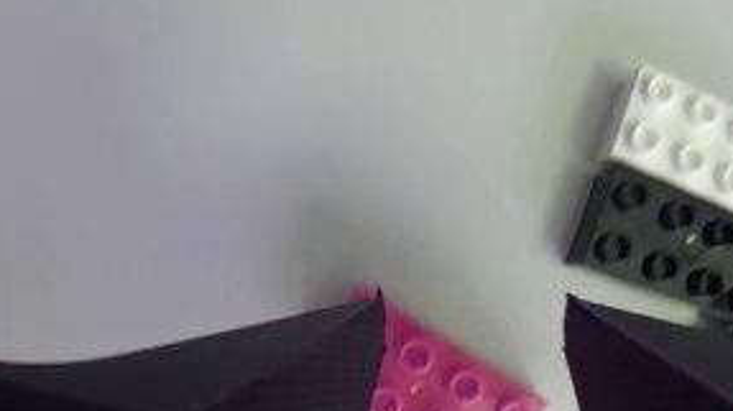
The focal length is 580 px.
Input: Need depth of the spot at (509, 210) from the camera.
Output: 17.7 centimeters
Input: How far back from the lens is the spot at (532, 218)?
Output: 17.6 centimeters
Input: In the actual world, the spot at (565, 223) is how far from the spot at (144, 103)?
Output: 14.8 centimeters
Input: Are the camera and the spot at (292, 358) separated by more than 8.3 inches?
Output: Nope
